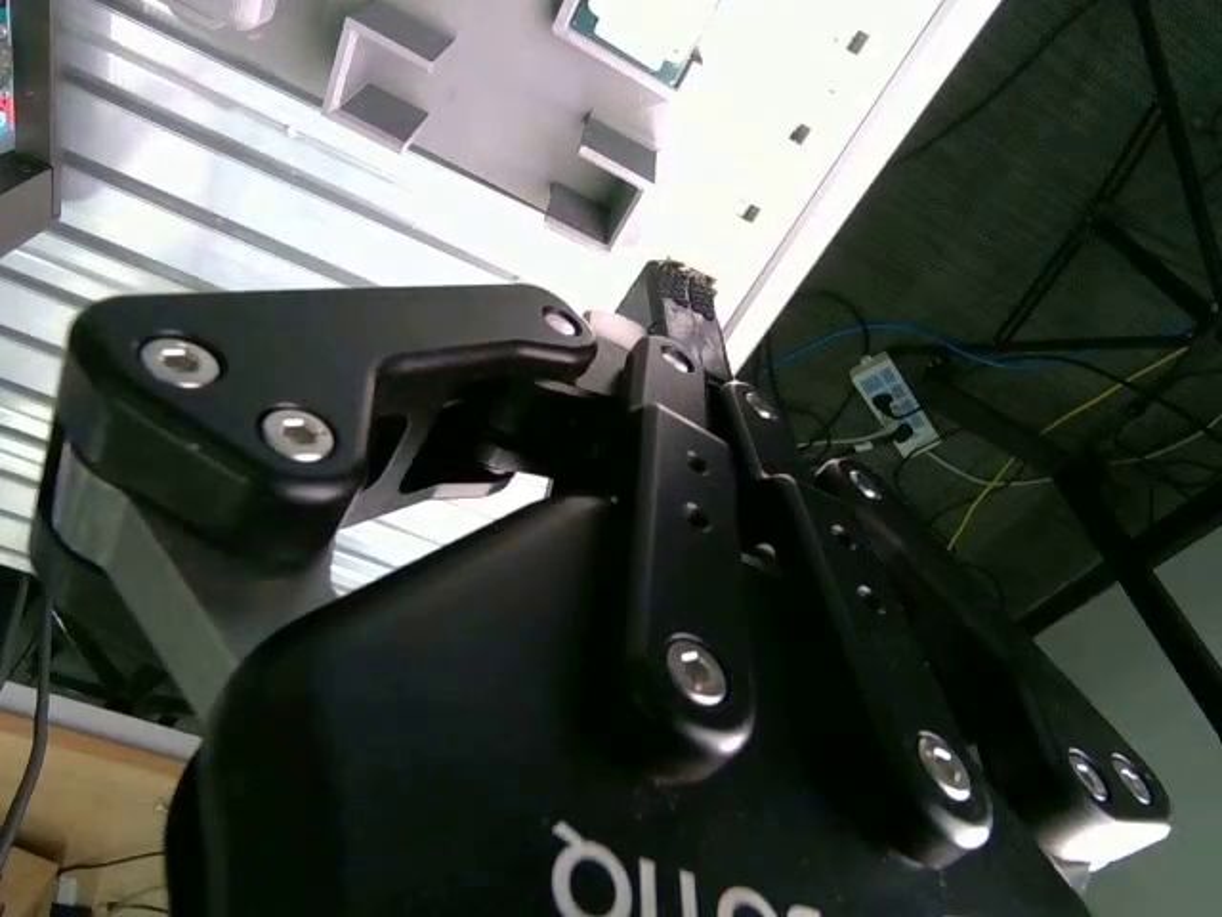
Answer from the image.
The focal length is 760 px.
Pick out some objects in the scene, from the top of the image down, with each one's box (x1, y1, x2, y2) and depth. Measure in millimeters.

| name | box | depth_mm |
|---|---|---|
| black metal frame | [964, 0, 1222, 355] | 906 |
| white power strip | [850, 352, 939, 457] | 1329 |
| black metal frame | [922, 378, 1222, 739] | 1184 |
| black metal frame | [1022, 481, 1222, 634] | 1094 |

